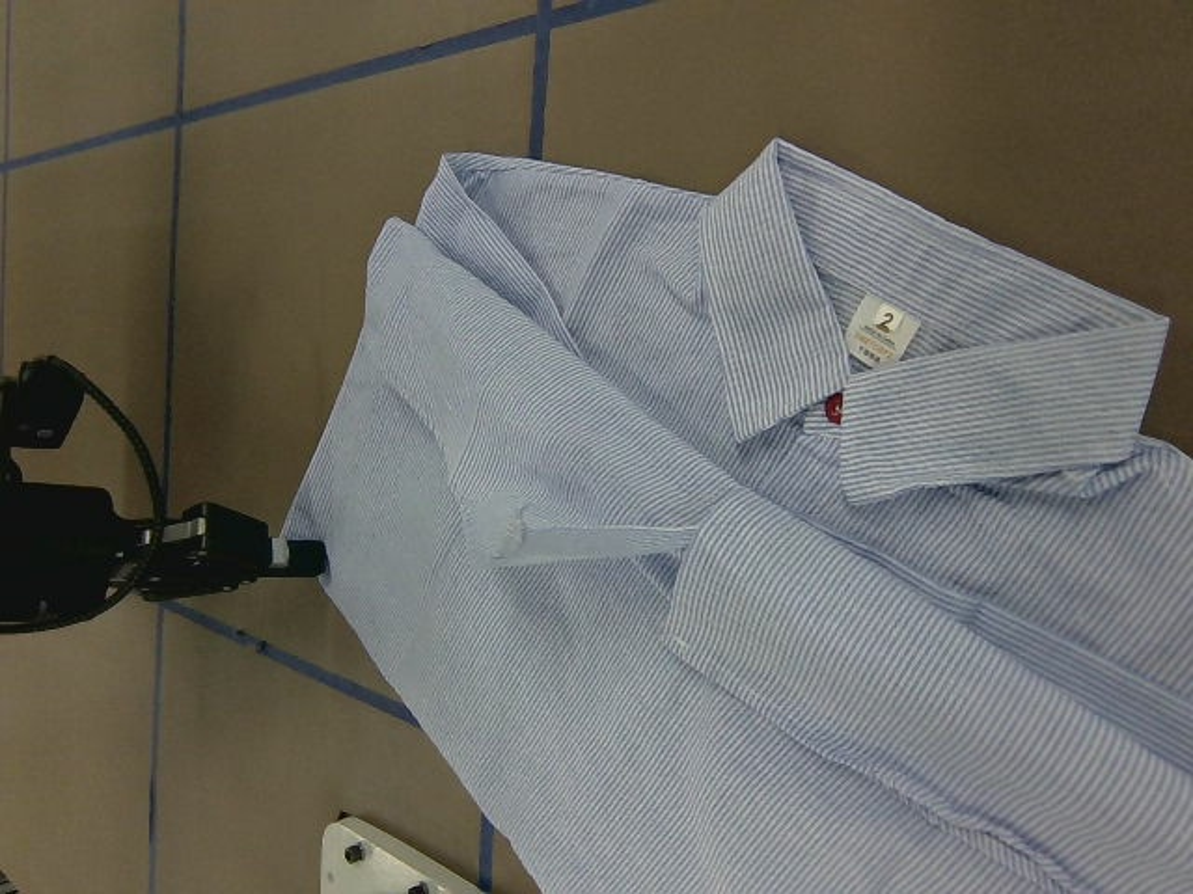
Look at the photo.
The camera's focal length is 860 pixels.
The actual length of the collar at (1037, 373) is close to 175 mm.
Measured across, the collar at (1037, 373) comes to 106 mm.
